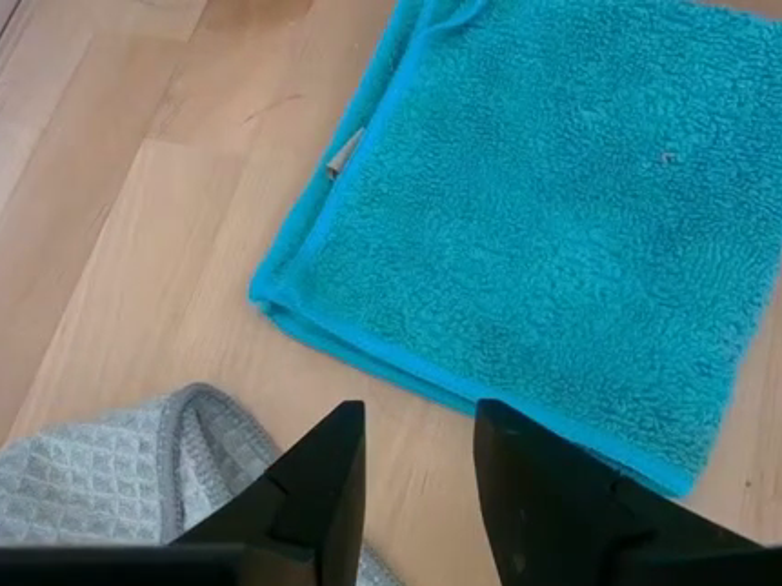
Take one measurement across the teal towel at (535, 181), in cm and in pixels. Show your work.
Actual size ≈ 14.9 cm
Opposite edges: (349, 106), (774, 277)
Size in the image = √((774 − 349)² + (277 − 106)²) = 458 px
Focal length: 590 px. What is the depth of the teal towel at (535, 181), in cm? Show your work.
Distance = focal length × actual size / size in the image = 590 × 14.9 / 458 = 19.2 cm
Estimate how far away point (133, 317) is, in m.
0.213
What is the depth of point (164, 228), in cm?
22.3
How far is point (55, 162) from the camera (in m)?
0.241
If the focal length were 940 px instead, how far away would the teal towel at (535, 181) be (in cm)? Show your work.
Distance = focal length × actual size / size in the image = 940 × 14.9 / 458 = 30.6 cm
